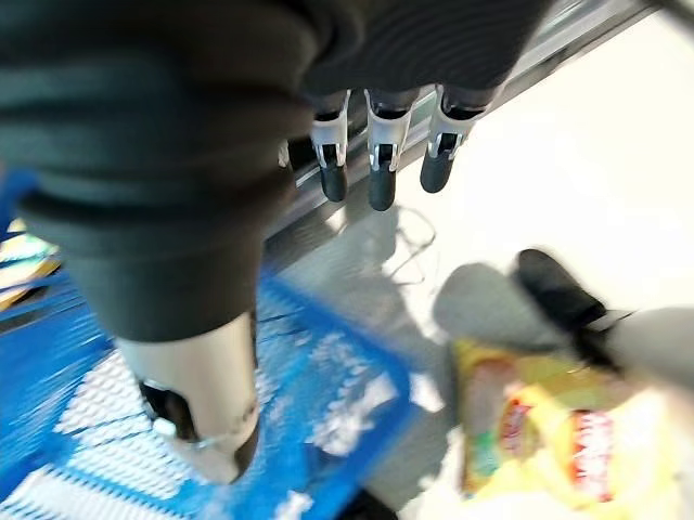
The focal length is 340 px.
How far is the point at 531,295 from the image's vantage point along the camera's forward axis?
1.791ft

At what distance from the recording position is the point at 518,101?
1.936 feet

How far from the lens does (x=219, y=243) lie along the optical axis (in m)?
0.067

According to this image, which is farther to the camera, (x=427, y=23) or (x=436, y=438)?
(x=436, y=438)

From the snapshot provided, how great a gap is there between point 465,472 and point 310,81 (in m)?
0.522

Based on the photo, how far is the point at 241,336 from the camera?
94mm

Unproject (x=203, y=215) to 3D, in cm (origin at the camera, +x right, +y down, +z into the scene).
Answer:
(-2.3, -1.1, 6.2)

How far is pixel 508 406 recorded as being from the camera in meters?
0.451

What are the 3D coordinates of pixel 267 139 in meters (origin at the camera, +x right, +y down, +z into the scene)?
(-0.011, -0.024, 0.061)

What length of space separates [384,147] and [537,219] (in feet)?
1.636

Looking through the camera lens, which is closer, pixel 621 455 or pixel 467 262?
pixel 621 455

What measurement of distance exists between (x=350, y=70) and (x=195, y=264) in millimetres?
54

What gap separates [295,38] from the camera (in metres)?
0.056

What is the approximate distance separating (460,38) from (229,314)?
0.079m

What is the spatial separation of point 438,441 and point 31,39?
1.931 feet

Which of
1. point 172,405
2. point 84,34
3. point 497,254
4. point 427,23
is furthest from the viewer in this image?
point 497,254

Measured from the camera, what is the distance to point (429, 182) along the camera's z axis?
0.199m

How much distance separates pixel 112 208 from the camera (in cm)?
5.8

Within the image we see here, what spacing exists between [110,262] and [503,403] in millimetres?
504

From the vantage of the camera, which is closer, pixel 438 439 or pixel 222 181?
pixel 222 181

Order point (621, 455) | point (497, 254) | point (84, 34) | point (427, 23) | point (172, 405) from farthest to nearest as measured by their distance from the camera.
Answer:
1. point (497, 254)
2. point (621, 455)
3. point (172, 405)
4. point (427, 23)
5. point (84, 34)

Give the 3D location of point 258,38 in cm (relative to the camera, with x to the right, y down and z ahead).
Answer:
(-1.1, -3.6, 5.2)

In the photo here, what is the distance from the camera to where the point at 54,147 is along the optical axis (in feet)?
0.167
